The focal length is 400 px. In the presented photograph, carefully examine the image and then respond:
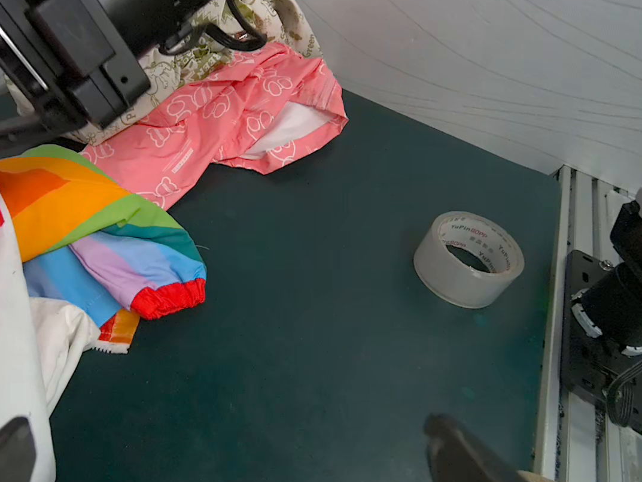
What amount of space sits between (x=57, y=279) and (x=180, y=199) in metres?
0.183

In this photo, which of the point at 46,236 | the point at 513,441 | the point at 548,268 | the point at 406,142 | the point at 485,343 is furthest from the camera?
the point at 406,142

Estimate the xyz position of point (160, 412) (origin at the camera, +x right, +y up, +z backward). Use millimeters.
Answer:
(-128, -127, -304)

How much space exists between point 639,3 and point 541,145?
195 mm

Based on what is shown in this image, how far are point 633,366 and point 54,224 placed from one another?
545mm

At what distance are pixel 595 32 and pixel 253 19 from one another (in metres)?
0.451

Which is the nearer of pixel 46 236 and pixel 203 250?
pixel 46 236

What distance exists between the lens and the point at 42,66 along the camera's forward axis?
139 mm

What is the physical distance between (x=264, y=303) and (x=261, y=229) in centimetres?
9.5

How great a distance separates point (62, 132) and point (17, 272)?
9.1 cm

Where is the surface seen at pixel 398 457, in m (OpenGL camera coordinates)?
(0.056, -0.160, -0.350)

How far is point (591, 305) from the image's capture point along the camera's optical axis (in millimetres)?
493

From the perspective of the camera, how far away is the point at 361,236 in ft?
1.654

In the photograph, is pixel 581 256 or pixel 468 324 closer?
pixel 468 324

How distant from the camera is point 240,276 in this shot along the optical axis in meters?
0.411

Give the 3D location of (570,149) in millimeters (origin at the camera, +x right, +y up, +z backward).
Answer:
(366, 132, -701)

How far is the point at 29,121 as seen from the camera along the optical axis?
6.14 inches

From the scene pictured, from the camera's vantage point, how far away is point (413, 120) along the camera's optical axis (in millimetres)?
732

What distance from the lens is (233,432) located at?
0.315 metres

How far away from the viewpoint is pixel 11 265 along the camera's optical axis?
192 mm

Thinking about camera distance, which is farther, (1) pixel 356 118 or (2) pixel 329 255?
(1) pixel 356 118

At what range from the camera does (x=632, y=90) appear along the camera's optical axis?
63.2cm

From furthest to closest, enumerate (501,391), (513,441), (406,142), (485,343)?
(406,142) → (485,343) → (501,391) → (513,441)
